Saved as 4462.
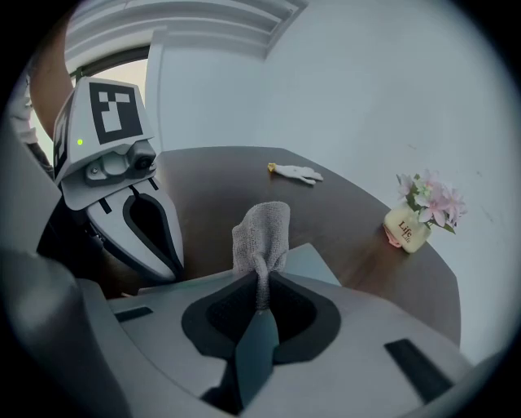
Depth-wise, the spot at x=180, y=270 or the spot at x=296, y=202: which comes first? The spot at x=180, y=270
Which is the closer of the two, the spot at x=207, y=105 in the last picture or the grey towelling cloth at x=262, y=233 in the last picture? The grey towelling cloth at x=262, y=233 in the last picture
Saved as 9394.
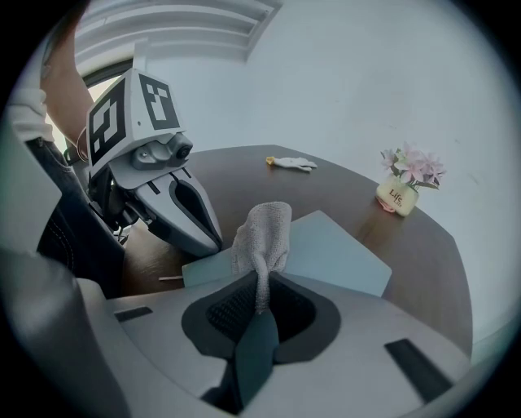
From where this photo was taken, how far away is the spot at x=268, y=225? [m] 0.128 m
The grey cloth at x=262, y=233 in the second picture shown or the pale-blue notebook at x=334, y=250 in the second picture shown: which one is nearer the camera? The grey cloth
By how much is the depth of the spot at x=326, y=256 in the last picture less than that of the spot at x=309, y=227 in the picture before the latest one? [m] 0.085 m
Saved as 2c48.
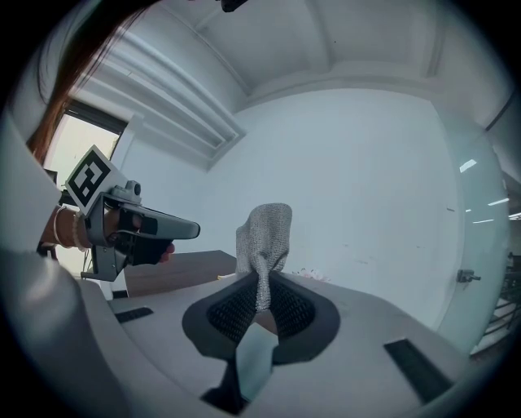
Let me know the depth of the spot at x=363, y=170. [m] 0.703 m
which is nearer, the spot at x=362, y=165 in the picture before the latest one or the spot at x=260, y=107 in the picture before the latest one The spot at x=362, y=165 in the picture before the latest one
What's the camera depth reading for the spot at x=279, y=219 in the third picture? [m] 0.126 m
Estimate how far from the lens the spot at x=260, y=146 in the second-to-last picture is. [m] 0.830 m
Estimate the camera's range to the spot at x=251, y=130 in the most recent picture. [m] 1.325 m
